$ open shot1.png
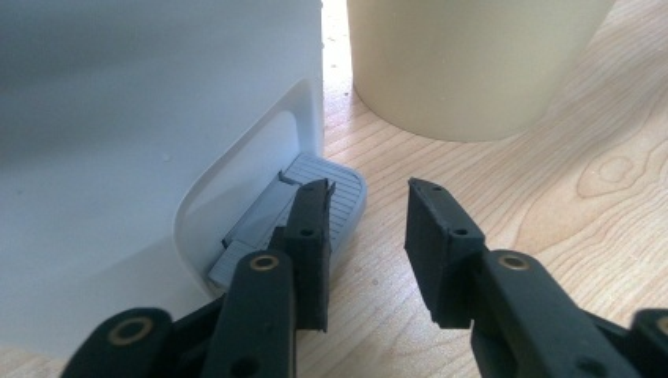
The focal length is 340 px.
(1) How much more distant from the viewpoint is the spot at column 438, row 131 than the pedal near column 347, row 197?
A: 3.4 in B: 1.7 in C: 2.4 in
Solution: C
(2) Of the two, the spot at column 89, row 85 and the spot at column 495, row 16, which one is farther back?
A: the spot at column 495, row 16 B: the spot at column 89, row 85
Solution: A
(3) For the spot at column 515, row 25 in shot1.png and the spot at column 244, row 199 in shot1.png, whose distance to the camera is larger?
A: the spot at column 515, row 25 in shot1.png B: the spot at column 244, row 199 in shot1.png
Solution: A
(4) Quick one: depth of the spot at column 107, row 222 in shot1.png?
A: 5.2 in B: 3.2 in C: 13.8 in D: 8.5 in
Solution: B
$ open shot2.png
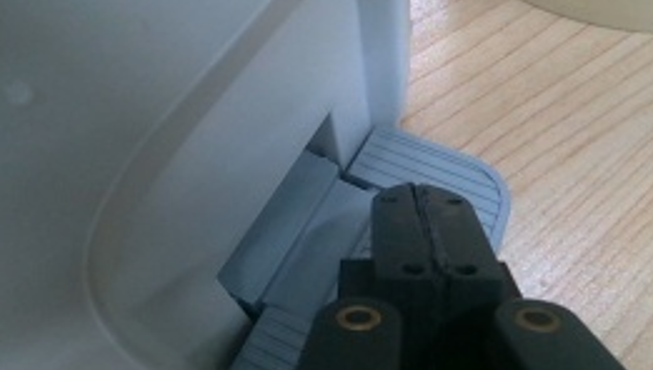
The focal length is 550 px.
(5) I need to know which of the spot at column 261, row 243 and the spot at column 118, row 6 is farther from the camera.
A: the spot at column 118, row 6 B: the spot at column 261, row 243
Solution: B
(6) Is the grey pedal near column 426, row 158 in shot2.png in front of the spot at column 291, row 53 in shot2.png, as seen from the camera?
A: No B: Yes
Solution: A
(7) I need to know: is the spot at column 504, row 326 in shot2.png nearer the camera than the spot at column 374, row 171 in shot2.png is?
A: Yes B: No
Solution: A
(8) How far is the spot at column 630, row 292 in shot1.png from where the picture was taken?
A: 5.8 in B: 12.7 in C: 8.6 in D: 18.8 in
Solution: A
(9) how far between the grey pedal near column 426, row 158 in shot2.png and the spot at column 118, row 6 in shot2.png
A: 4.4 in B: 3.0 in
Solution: B
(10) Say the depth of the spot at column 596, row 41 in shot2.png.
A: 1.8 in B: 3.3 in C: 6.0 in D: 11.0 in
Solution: C
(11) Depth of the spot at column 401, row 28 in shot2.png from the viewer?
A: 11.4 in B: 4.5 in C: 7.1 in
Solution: B
